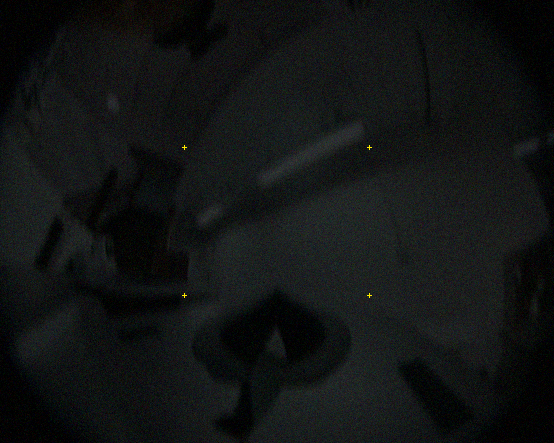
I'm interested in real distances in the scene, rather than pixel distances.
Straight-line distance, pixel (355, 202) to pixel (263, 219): 139 centimetres.
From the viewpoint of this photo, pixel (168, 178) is 449 centimetres away.
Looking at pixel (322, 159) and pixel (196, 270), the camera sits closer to pixel (322, 159).
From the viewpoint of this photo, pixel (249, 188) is 217 centimetres away.
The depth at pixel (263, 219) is 214 centimetres.
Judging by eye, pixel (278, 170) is 130 centimetres from the camera.
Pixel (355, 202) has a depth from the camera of 124 centimetres.
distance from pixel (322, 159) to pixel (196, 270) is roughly 469 centimetres
